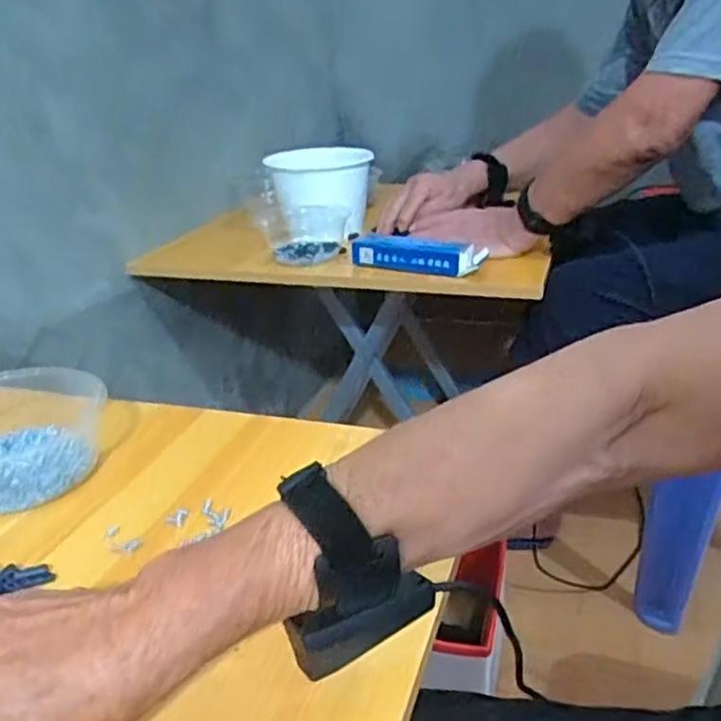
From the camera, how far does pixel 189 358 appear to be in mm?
1107

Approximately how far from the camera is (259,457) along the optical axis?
0.511 metres

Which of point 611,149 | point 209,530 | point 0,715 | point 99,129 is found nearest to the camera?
point 0,715

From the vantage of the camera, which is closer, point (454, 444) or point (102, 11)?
point (454, 444)

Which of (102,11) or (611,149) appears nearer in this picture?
(611,149)

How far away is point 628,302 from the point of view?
88.7 centimetres

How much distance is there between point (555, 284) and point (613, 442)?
0.643m

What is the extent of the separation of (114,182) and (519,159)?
0.530m

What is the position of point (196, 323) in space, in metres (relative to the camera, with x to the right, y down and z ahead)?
(-0.260, -0.055, 1.146)

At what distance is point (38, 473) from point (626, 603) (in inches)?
32.51

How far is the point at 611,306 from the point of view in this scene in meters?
0.896

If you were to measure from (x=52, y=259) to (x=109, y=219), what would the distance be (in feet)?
0.404

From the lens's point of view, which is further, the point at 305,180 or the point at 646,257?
the point at 305,180

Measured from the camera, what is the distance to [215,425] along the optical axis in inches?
22.08

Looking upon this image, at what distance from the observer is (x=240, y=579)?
0.266m

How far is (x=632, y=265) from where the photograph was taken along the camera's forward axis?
85.5cm

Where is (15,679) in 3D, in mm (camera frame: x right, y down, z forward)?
(-126, 117, 250)

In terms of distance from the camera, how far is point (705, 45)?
0.662 metres

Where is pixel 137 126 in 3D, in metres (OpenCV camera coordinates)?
(-0.296, -0.306, 0.989)

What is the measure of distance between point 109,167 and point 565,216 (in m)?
0.577

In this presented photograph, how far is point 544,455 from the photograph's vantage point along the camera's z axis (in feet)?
0.912

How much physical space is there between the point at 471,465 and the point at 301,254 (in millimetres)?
718

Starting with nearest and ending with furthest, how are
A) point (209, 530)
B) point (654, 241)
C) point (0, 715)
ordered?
point (0, 715), point (209, 530), point (654, 241)
